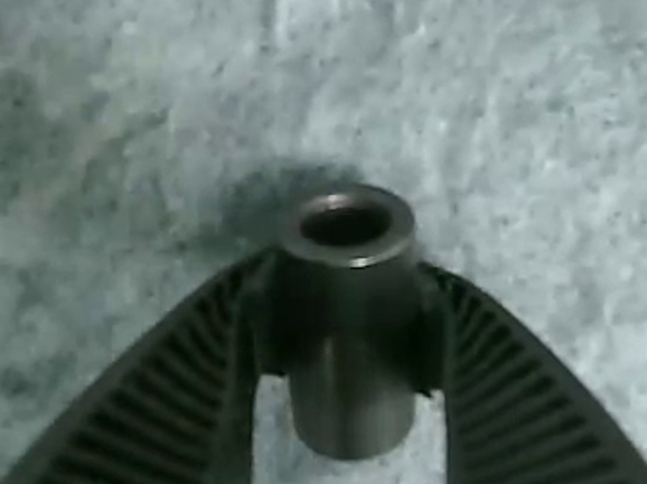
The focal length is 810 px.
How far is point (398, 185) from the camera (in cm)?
13.2
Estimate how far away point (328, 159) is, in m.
0.13
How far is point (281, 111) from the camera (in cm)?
13.5
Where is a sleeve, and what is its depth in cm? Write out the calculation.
Location: (347, 342)
Opposite edges: (309, 201), (386, 451)
Span in the image = √((386 − 309)² + (451 − 201)²) = 262 px
Actual span ≈ 3.8 cm
Depth = focal length × actual span / span in the image = 810 × 3.8 / 262 = 11.7 cm
